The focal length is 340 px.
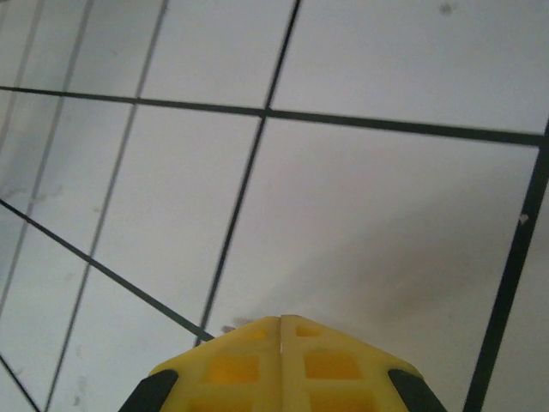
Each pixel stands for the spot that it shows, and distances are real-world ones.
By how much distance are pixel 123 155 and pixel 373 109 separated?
0.150 metres

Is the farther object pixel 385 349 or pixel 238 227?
pixel 238 227

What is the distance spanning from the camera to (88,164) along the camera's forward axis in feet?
0.729

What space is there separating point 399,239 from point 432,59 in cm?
6.1

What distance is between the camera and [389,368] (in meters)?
0.063

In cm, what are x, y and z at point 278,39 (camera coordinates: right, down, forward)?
(0.2, -7.6, 15.0)

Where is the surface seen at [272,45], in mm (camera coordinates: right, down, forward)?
(-1, -73, 151)

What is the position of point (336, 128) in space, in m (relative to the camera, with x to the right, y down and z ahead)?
(0.024, -0.031, 0.128)

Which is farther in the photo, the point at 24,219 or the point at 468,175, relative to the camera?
the point at 24,219

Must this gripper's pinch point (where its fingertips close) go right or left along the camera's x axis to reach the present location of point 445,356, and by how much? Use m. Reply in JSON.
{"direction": "right", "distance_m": 0.047}

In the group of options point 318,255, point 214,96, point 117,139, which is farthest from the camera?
point 117,139

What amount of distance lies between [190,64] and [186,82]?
10 millimetres

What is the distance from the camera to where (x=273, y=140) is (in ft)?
0.469

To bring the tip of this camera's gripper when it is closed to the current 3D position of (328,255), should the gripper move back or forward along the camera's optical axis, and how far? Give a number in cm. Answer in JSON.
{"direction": "forward", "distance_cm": 2.9}

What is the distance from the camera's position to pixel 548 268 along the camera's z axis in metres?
0.088

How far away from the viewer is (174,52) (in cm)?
19.1

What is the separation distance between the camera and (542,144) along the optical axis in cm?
9.3

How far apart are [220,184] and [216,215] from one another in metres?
0.015

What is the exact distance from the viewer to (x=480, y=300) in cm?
9.5

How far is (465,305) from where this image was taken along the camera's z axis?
9.6cm

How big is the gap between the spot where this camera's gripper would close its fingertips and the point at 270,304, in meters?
0.038

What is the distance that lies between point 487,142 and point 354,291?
0.202 ft

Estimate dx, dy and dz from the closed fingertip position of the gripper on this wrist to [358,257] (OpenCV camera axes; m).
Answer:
(0.027, -0.018, 0.023)

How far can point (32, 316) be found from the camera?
0.233 m

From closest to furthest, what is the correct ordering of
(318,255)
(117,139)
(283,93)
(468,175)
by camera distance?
(468,175)
(318,255)
(283,93)
(117,139)

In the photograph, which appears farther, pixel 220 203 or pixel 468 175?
pixel 220 203

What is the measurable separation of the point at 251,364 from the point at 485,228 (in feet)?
0.248
